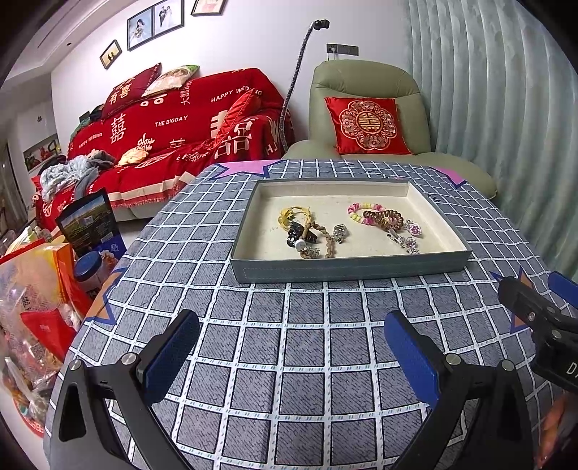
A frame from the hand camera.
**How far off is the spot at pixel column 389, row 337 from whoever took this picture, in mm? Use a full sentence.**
Along the camera's viewing axis, the spot at pixel column 389, row 337 is 99 mm out.

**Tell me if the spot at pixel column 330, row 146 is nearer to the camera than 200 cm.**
yes

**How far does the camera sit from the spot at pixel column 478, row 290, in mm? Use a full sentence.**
Looking through the camera, the spot at pixel column 478, row 290 is about 201 mm away.

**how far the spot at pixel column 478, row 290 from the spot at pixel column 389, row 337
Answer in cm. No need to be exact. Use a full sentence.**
The spot at pixel column 478, row 290 and the spot at pixel column 389, row 337 are 21 cm apart.

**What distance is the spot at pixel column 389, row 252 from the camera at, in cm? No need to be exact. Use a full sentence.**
The spot at pixel column 389, row 252 sits 26 cm from the camera.

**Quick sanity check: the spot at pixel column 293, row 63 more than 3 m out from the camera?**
no

